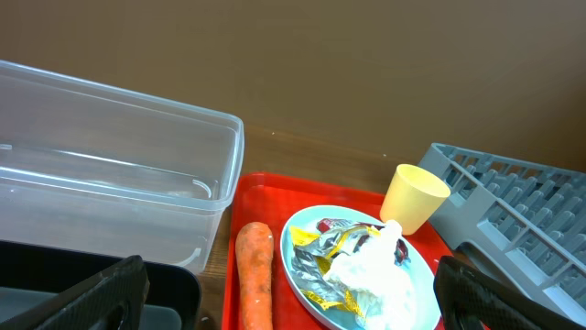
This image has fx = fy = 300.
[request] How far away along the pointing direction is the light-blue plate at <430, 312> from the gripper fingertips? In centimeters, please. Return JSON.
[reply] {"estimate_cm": 13.9}
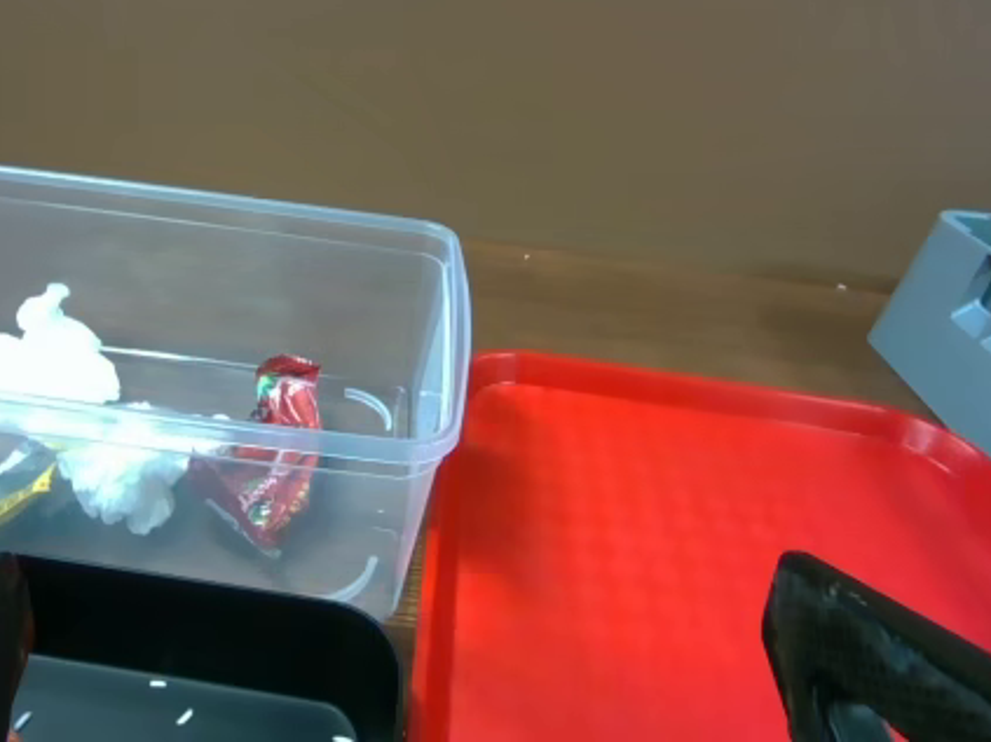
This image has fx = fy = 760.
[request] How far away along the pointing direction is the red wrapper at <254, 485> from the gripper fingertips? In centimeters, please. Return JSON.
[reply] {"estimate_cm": 14.1}
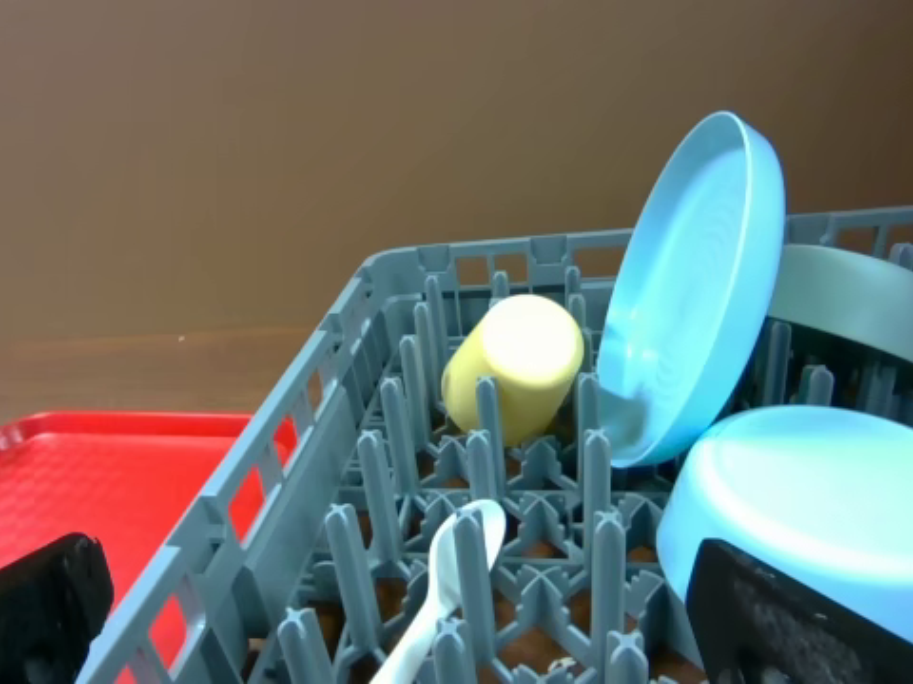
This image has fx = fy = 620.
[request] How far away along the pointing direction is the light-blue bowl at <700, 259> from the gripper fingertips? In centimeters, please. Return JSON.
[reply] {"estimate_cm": 25.5}
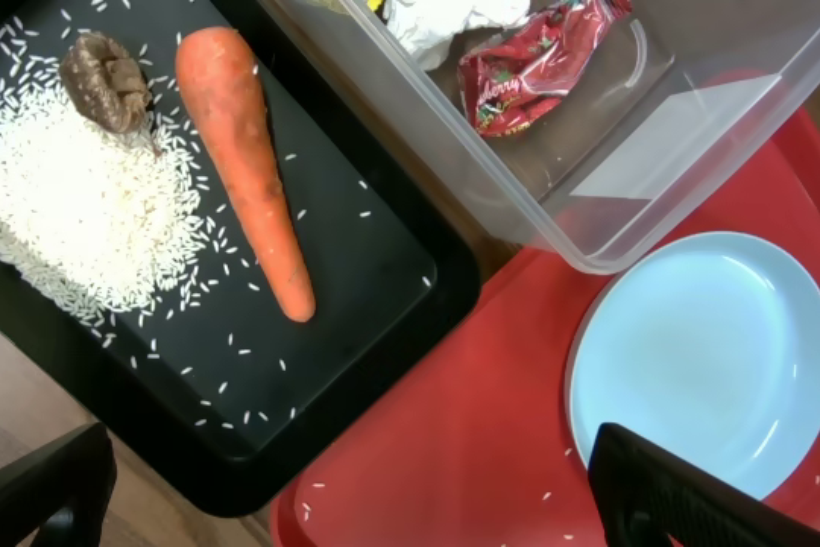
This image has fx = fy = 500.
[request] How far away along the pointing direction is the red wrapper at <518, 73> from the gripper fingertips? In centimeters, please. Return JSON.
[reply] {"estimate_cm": 22.3}
